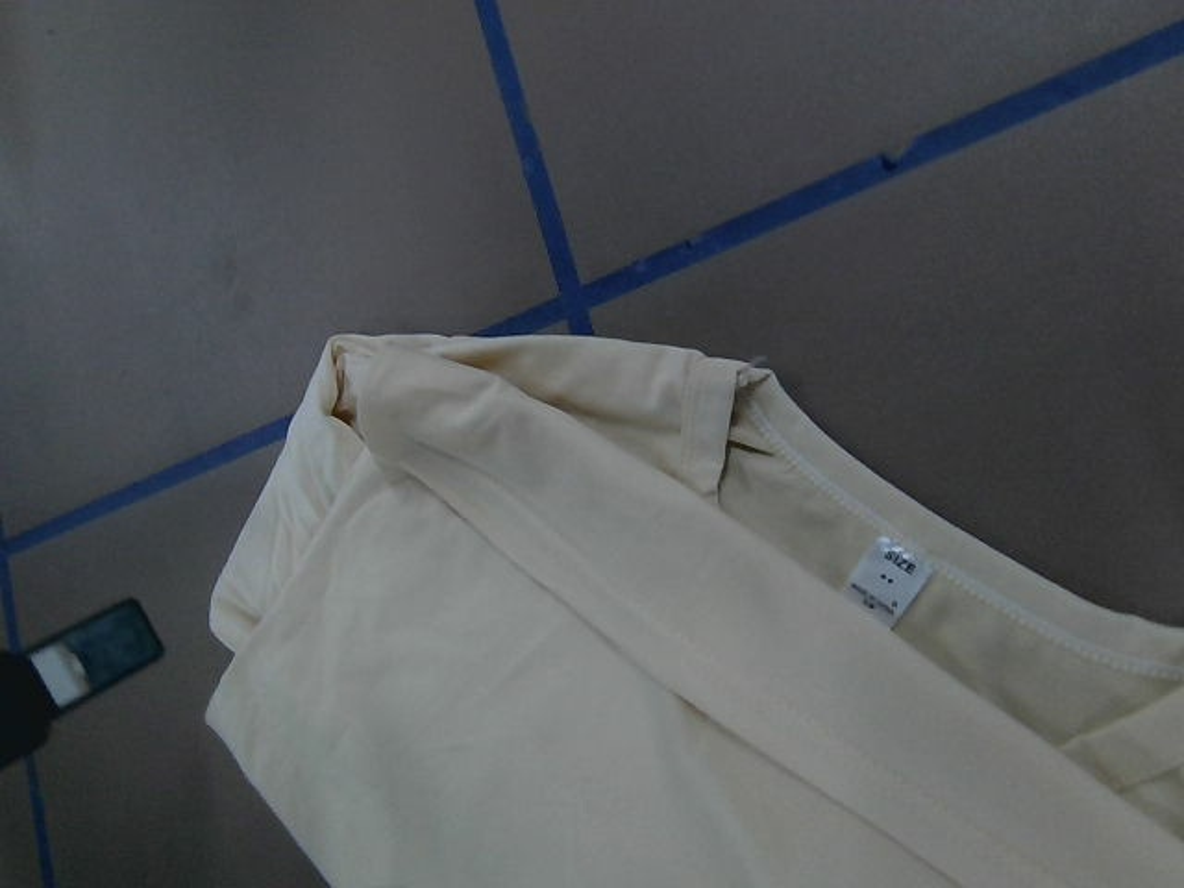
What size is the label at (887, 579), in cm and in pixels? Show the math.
Physical size: about 2.4 cm
Endpoints: (868, 606), (910, 550)
Apparent size = sqrt((910 - 868)^2 + (606 - 550)^2) = 70 px
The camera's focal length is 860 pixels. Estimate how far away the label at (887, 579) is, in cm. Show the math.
Distance from the camera = focal length * physical size / apparent size = 860 * 2.4 / 70 = 29.5 cm
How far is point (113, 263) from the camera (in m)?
0.469
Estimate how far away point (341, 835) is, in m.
0.379
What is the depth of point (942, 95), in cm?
28.1
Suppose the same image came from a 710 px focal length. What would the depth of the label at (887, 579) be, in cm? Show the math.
Distance from the camera = focal length * physical size / apparent size = 710 * 2.4 / 70 = 24.3 cm
